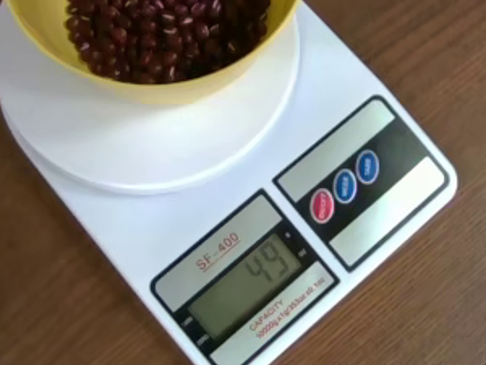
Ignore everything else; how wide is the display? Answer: 0.020 meters
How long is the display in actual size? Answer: 0.051 meters
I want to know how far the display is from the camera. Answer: 0.236 meters
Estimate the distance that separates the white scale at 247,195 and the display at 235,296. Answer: 0.046 meters
